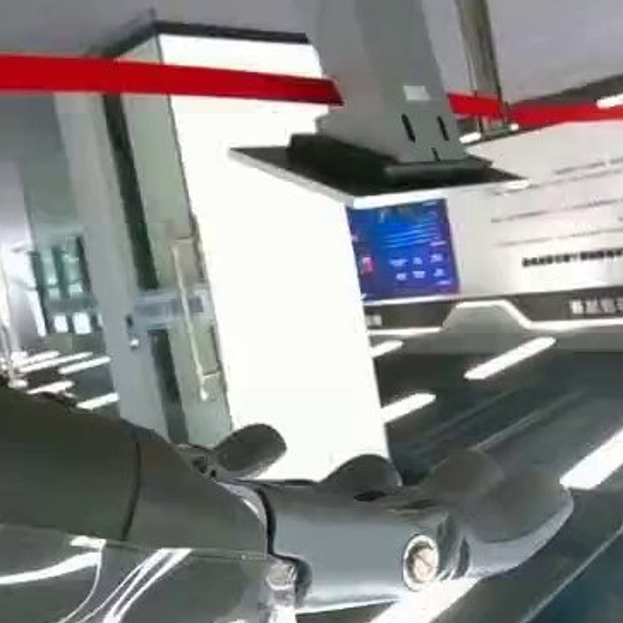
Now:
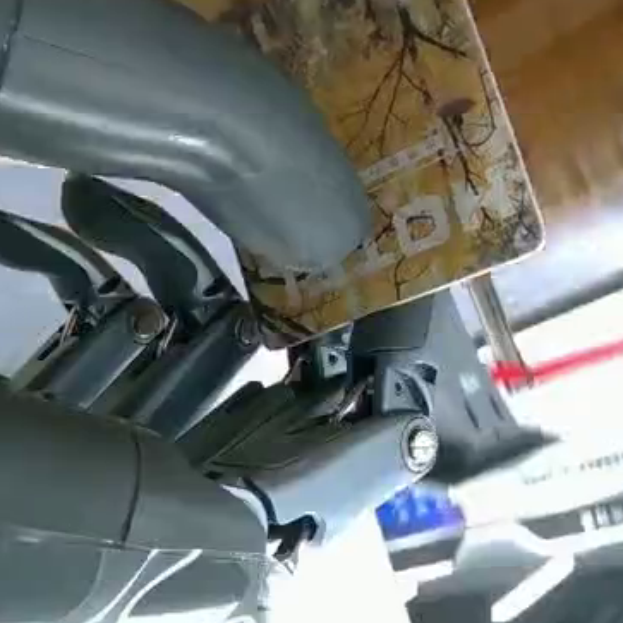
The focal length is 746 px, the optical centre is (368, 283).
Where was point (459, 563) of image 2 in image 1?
[445, 326]
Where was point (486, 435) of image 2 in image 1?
[421, 151]
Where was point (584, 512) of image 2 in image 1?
[574, 300]
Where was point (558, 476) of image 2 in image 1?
[556, 259]
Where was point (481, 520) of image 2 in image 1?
[473, 295]
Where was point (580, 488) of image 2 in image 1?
[576, 273]
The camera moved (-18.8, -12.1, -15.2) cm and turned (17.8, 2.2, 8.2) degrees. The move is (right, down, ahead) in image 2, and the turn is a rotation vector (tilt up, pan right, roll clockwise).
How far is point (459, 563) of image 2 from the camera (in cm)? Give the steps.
Match in image 1: (445, 326)
Lens distortion: small
Corrected for the turn = (445, 326) rotated by (-17.8, -2.2, -8.2) degrees = (443, 559)
Shift in x = 443 − 459 = -16 px
Pixels from centre = 443 − 368 = 75 px
Depth = (focal length × move right − pixels from centre × move ahead) / shift = (746 × (-18.8) − 75 × (-15.2)) / (-16) = (-14024.8 − (-1140)) / (-16) = -12884.8 / (-16) = 805.3 cm
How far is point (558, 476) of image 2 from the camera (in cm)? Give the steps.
Match in image 1: (556, 259)
Lens distortion: small
Corrected for the turn = (556, 259) rotated by (-17.8, -2.2, -8.2) degrees = (543, 469)
Shift in x = 543 − 558 = -15 px
Pixels from centre = 543 − 368 = 175 px
Depth = (focal length × move right − pixels from centre × move ahead) / shift = (746 × (-18.8) − 175 × (-15.2)) / (-15) = (-14024.8 − (-2660)) / (-15) = -11364.8 / (-15) = 757.7 cm
